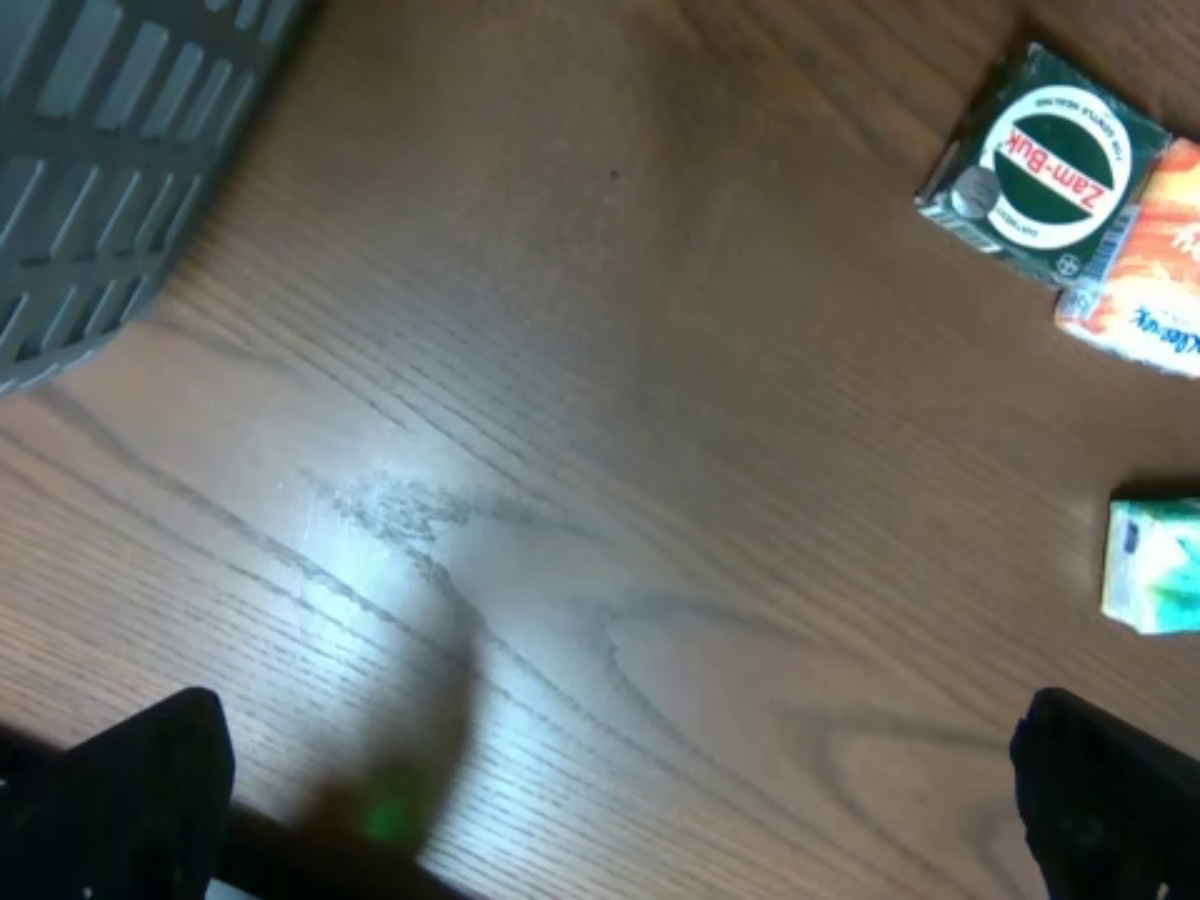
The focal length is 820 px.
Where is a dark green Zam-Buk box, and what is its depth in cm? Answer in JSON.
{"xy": [1046, 163], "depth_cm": 28.6}
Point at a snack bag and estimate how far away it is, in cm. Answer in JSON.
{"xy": [1151, 303], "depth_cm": 29.4}
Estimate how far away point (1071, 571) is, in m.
0.35
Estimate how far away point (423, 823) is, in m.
0.36
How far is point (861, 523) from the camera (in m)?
0.34
